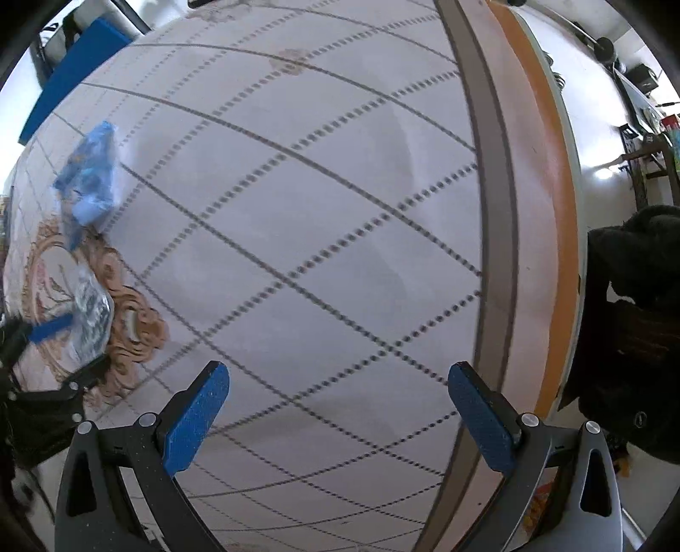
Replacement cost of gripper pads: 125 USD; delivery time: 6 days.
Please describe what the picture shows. A wrist-mounted camera looks down past two open gripper jaws at a pale, patterned covering on a table, where small plastic packets lie on the left near another dark gripper.
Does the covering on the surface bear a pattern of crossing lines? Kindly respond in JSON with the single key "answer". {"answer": "yes"}
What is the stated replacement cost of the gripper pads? 125 USD
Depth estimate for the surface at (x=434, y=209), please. ~14.7 centimetres
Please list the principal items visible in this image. Gripper jaws, patterned tablecloth, plastic packets, wooden stool
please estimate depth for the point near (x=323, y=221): ~15.3 centimetres
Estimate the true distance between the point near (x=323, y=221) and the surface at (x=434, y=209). ~6.7 centimetres
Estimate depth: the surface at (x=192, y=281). ~15.5 centimetres
